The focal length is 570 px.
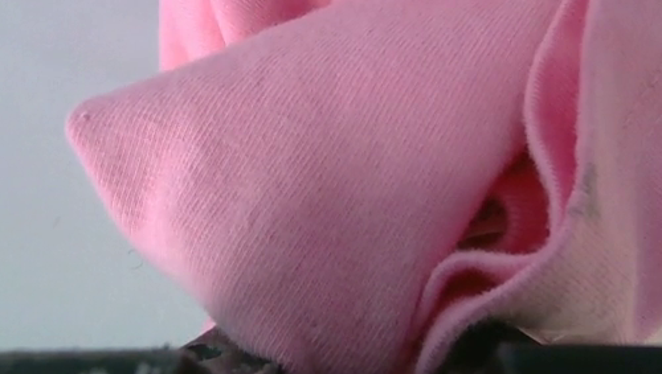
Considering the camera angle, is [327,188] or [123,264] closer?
[327,188]

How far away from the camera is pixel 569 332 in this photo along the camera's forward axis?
81mm

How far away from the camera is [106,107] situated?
0.083 meters

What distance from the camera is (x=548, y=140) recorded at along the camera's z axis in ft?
0.271

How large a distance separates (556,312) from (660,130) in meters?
0.036

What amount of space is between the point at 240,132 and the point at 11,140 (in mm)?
181

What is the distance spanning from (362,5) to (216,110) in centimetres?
3.0

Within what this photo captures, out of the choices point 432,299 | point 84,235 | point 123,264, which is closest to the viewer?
point 432,299

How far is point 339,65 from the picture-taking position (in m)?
0.084

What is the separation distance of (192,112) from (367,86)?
25 mm

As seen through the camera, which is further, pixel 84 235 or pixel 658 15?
pixel 84 235

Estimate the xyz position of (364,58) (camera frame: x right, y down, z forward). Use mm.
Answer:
(5, -19, 84)

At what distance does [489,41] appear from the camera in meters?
0.085

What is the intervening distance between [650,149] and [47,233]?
0.829ft

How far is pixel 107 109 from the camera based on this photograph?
0.083 m

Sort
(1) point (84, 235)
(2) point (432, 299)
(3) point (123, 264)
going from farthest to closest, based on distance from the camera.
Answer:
1. (3) point (123, 264)
2. (1) point (84, 235)
3. (2) point (432, 299)

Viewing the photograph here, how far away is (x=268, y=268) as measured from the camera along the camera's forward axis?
0.258 feet

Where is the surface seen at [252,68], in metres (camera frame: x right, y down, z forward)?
(-0.011, -0.017, 0.085)

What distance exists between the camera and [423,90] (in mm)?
82

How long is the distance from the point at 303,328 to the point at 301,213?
0.015 metres

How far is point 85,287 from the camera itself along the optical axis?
0.310m

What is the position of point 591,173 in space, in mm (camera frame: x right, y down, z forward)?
(37, -2, 78)

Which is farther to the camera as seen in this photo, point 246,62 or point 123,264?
point 123,264
